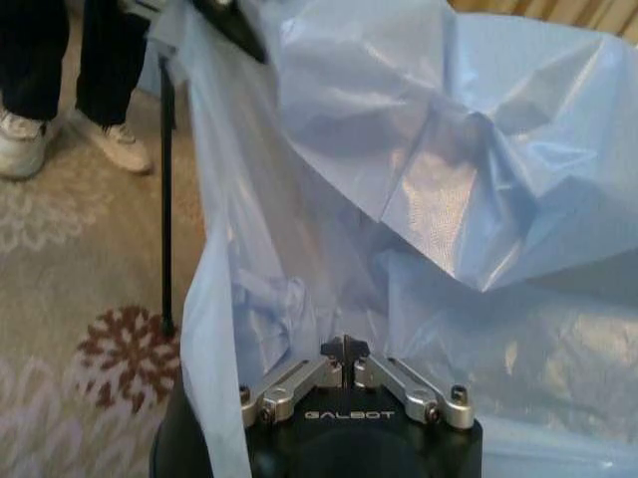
Prompt: Is distance camera to point (107, 135) smaller than 2 m? (yes/no)
Response: Yes

Prompt: Is point (239, 32) or is point (3, 162) the farther one from the camera?
Response: point (3, 162)

Prompt: Distance, point (239, 32) to point (107, 135), in m? No need to be exact. Number only.
Response: 1.01

Prompt: I'd like to know the distance between point (3, 162) and point (173, 341). Report lengths in m. No need to be exact. Number only.
Response: 0.52

Prompt: Need depth of point (173, 341) from the camera. Report lengths in m. No need to be exact. Number only.
Response: 0.76

